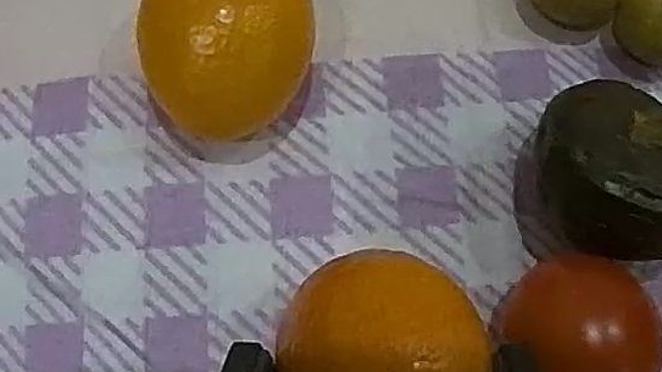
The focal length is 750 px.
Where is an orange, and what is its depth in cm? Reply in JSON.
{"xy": [383, 348], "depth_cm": 10.5}
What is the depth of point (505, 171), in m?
0.16
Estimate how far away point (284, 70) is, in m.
0.14
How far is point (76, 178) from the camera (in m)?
0.15
